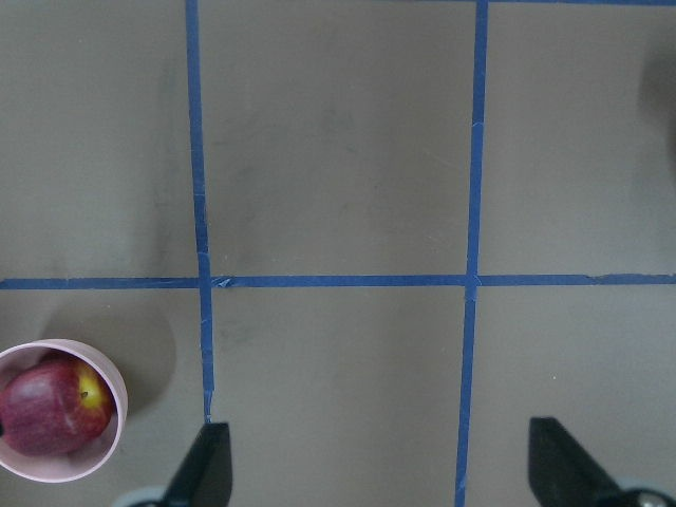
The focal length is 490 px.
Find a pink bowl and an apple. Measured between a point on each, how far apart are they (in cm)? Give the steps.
Pink bowl: at (78, 464), depth ≈ 40.4 cm
Apple: at (57, 406), depth ≈ 37.6 cm
Difference in the image plane ≈ 5.7 cm
Depth difference = 40.4 − 37.6 = 2.8 cm
Total distance = √(difference in the image plane² + depth difference²) = √(5.7² + 2.8²) = 6.4 cm
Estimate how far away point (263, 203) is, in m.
0.417
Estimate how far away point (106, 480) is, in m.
0.458
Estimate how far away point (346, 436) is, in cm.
45.6
